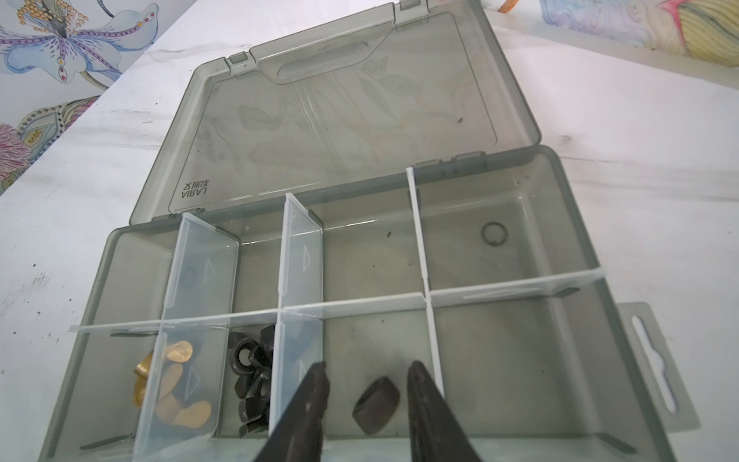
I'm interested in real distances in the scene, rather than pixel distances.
(1) Determine the distance from the spot at pixel (258, 375) to the spot at pixel (230, 115).
Solution: about 23.2cm
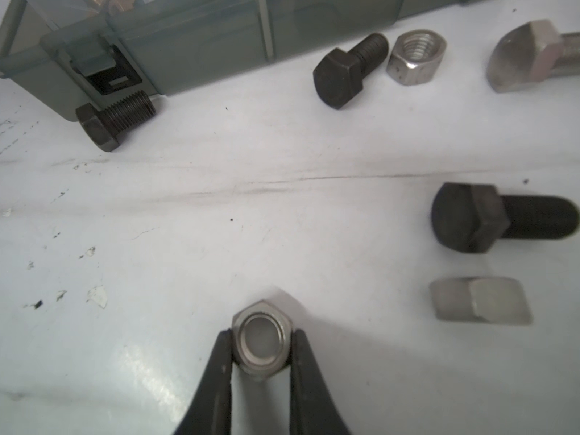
(2) Determine the distance from the spot at pixel (407, 14) to the spot at pixel (77, 406).
Solution: about 25.5cm
